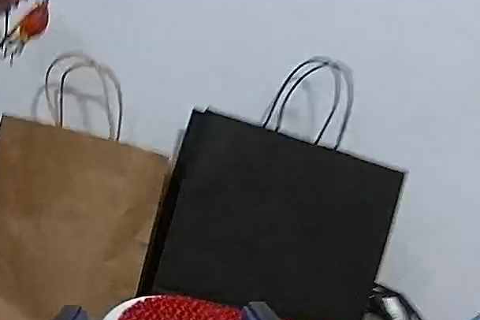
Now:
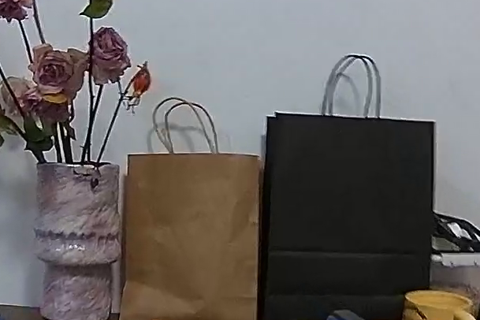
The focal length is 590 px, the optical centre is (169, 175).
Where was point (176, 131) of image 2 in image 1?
[73, 97]
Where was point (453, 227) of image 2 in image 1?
[389, 303]
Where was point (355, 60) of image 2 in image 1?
[324, 67]
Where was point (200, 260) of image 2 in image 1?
[63, 274]
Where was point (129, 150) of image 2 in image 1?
[5, 109]
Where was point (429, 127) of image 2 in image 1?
[398, 177]
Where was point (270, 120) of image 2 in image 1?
[196, 116]
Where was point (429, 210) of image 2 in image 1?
[371, 277]
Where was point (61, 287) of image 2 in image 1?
out of view
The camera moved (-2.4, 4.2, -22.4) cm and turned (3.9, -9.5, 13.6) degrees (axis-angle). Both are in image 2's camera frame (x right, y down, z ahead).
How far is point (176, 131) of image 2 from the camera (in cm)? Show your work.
Same point in image 1: (73, 97)
Lens distortion: small
Corrected for the turn = (73, 97) rotated by (-3.9, 9.5, -13.6) degrees = (160, 151)
Shift in y = 151 - 131 = 20 px
Pixels from centre = 151 - 175 = -24 px
Depth = (focal length × move down - pixels from centre × move ahead) / shift = (590 × 4.2 - (-24) × (-22.4)) / 20 = (2478 - 537.6) / 20 = 1940.4 / 20 = 97.0 cm
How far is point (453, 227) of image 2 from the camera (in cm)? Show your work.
Same point in image 1: (389, 303)
Lens distortion: too large to triangulate
Depth by eye ≈ 86.3 cm
